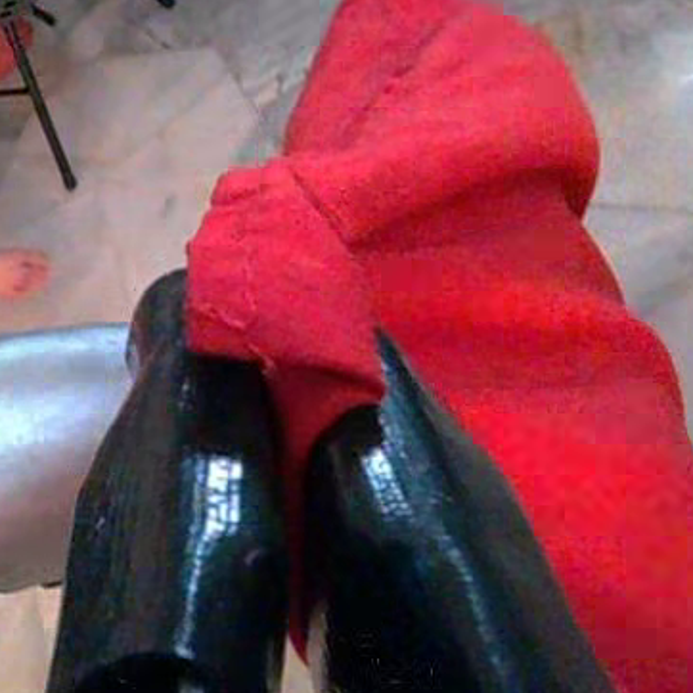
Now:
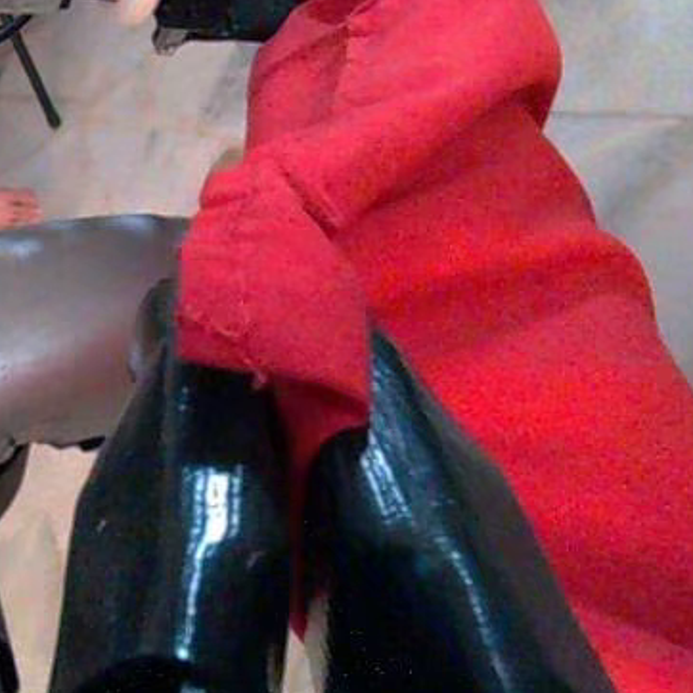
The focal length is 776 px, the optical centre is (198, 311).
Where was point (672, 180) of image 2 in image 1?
out of view
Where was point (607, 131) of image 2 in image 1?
[637, 226]
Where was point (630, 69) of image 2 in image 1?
[662, 164]
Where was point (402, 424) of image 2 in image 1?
on the gripper
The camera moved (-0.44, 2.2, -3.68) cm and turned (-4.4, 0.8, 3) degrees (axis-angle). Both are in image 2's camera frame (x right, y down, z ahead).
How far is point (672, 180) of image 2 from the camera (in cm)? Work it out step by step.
Same point in image 1: out of view, so can't triangulate
Estimated depth ~ 82.6 cm
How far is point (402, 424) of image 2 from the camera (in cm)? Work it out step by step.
Same point in image 1: it moves with the camera, so can't triangulate
Estimated depth ~ 6.0 cm
